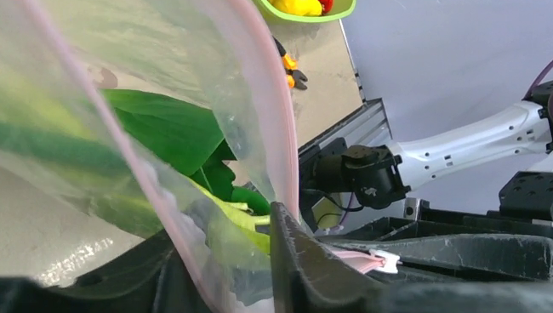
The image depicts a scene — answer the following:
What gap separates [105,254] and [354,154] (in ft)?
1.19

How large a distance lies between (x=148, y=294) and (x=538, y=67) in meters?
0.77

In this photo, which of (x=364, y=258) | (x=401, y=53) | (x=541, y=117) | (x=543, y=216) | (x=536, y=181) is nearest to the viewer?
(x=364, y=258)

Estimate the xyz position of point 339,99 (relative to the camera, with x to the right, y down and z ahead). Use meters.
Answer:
(0.123, -0.113, 0.726)

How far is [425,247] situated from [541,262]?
53 millimetres

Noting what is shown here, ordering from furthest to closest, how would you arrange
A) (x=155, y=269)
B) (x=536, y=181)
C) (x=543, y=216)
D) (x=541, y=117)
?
1. (x=541, y=117)
2. (x=536, y=181)
3. (x=543, y=216)
4. (x=155, y=269)

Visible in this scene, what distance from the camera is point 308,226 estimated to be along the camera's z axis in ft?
2.02

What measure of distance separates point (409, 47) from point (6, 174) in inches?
28.16

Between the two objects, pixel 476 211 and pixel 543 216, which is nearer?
pixel 543 216

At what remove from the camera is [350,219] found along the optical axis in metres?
0.70

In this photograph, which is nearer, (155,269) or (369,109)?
(155,269)

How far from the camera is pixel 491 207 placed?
78.1cm

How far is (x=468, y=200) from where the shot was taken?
0.80 meters

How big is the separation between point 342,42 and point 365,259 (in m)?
0.63

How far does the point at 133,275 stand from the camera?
2.88 inches

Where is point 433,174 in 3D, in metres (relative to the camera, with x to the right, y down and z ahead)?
(0.219, 0.025, 0.525)

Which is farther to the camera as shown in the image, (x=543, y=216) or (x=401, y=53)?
(x=401, y=53)

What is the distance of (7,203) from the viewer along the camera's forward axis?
0.31m

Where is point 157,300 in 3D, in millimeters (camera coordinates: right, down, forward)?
(-21, 26, 65)

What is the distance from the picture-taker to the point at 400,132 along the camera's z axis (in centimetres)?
84.1

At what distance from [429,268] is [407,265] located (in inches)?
0.43

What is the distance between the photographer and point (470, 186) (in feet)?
2.58

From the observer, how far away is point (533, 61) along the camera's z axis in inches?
25.24
